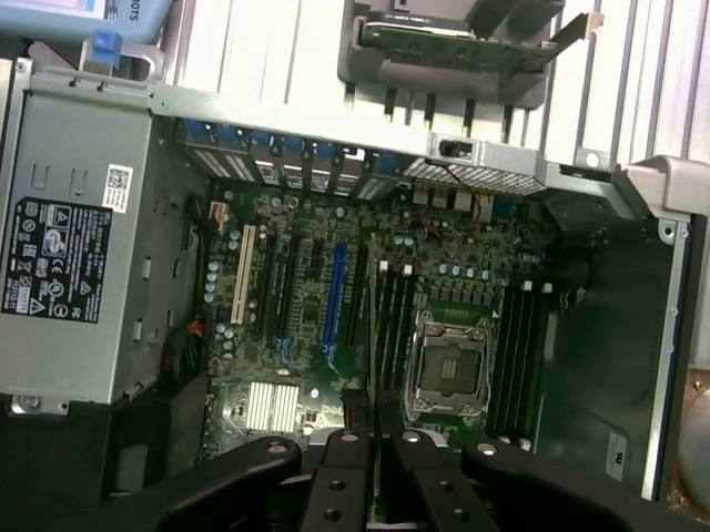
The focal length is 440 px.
Which one is more in the foreground, point (104,74) or point (182,441)?
A) point (104,74)
B) point (182,441)
Answer:
A
From the camera, how far is point (426,458)?
A) 10 centimeters
B) 31 centimeters
C) 17 centimeters
Answer:
A
Please compute the straight-line distance between point (223,395) and point (38,175).
A) 11 centimeters
B) 23 centimeters
Answer:
B
Would you say point (282,476) lies more than 3.9 centimeters from where the camera is?
A) No
B) Yes
Answer:
B
Tell me the depth offset from point (38,175) to point (223,395).
A) 29 centimeters
B) 16 centimeters
Answer:
B
Please report the distance between the lens and point (429,143).
A) 16 centimeters
B) 25 centimeters
C) 41 centimeters
D) 10 centimeters
Answer:
B
How far apart, point to point, are point (104,74) and point (426,458)?
A) 47 centimeters
B) 26 centimeters
C) 87 centimeters
D) 14 centimeters
Answer:
B
